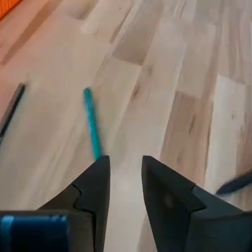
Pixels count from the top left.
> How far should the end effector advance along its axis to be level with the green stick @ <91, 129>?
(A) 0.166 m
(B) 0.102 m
B
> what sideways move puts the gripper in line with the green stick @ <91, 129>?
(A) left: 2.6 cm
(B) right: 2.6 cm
A
